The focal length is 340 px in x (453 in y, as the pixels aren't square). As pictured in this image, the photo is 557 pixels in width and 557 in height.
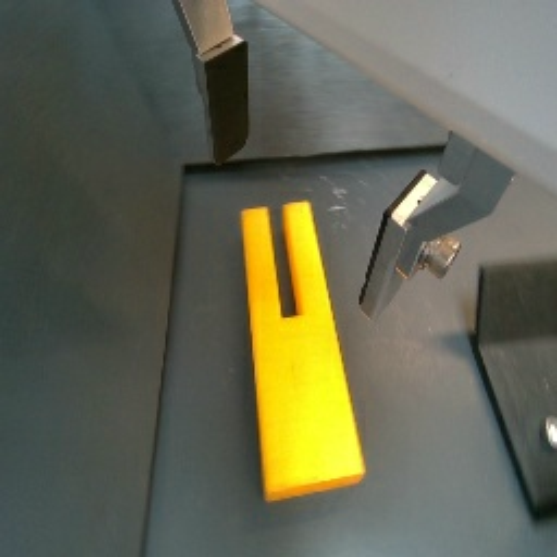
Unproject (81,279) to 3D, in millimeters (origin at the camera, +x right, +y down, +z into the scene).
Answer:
(-108, -1, 191)

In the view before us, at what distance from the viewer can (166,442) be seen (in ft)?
0.665

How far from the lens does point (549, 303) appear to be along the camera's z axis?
0.217 meters

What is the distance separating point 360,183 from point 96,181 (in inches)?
8.16

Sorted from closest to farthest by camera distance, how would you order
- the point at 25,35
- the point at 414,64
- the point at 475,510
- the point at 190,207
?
the point at 414,64
the point at 475,510
the point at 25,35
the point at 190,207

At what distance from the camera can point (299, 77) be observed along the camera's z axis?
0.957ft

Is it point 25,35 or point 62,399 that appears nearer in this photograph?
point 62,399

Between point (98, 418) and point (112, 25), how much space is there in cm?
24.2

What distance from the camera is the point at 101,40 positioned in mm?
265

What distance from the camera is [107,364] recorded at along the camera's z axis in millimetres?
188

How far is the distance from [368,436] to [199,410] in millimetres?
104

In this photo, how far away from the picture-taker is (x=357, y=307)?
243 millimetres

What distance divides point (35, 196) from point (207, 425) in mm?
138

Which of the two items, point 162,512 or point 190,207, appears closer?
point 162,512

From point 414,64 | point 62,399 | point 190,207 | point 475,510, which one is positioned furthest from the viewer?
point 190,207

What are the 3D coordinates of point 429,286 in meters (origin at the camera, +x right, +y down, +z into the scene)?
(0.117, 0.003, 0.251)

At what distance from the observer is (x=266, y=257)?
23.8 centimetres

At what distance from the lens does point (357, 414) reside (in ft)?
0.686

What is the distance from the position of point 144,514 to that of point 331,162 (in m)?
0.251

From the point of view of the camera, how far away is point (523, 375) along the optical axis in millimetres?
211

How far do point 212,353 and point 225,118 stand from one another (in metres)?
0.123

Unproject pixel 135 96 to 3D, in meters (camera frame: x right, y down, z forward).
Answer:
(-0.111, -0.113, 0.277)

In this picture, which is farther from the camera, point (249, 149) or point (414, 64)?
point (249, 149)
